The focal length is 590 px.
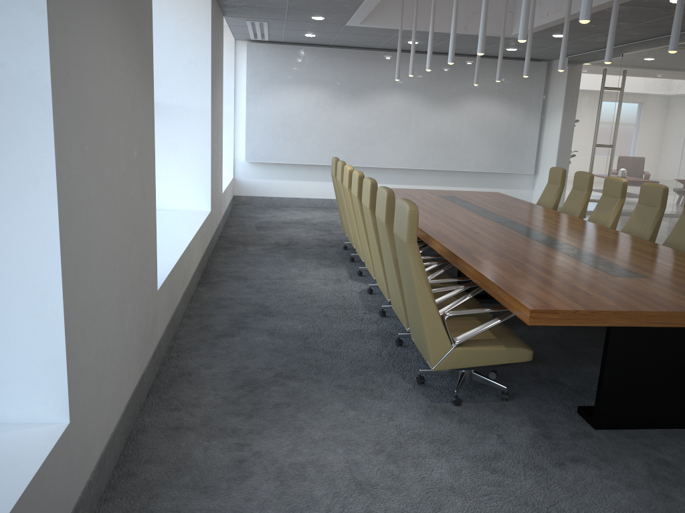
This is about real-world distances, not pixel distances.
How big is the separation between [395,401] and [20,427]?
8.06ft

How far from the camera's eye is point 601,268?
4.66m

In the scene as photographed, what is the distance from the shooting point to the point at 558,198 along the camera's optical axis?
9.06 meters

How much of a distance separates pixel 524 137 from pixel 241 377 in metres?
10.9

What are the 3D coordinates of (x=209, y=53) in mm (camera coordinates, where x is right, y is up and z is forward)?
(-1770, 2692, 7866)

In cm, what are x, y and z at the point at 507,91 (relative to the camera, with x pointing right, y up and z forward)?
(368, 369, 1323)

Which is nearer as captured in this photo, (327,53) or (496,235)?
(496,235)

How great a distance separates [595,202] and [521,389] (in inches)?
311

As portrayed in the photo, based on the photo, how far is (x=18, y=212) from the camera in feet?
7.58

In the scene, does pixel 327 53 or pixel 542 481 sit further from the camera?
pixel 327 53

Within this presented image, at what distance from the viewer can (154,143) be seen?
165 inches

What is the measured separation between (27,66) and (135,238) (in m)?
1.60

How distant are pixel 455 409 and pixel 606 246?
2507mm

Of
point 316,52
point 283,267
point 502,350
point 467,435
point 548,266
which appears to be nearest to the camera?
point 467,435

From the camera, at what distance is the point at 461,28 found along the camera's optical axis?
991cm

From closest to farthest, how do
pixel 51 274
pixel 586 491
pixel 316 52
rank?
pixel 51 274
pixel 586 491
pixel 316 52

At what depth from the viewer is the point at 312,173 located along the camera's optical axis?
13.4m

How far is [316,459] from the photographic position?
343cm

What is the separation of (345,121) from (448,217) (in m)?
6.67

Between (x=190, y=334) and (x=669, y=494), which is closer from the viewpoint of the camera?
(x=669, y=494)

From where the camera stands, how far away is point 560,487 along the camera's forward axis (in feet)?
10.8

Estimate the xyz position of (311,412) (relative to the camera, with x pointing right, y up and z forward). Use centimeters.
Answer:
(-21, -105, 398)

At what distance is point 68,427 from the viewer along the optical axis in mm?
2508
